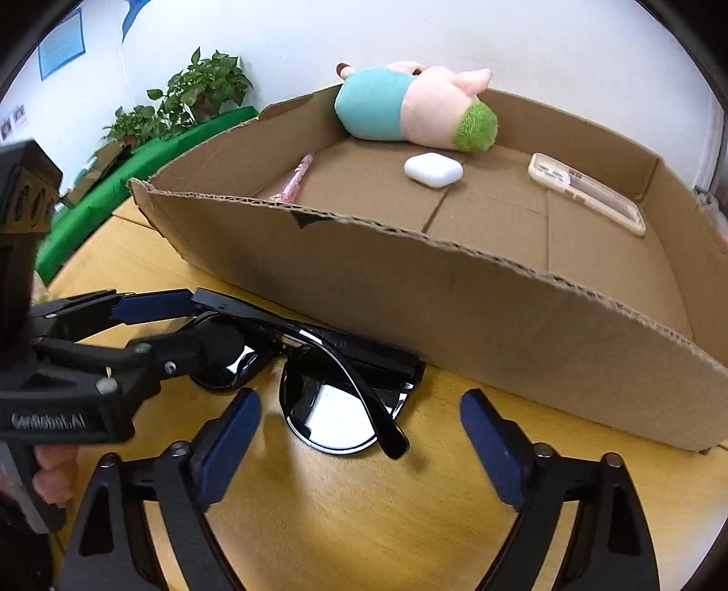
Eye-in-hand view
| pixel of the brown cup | can't see any brown cup |
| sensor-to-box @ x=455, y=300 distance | 7.5 cm |
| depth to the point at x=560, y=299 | 5.4 cm |
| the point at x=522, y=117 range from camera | 24.3 cm |
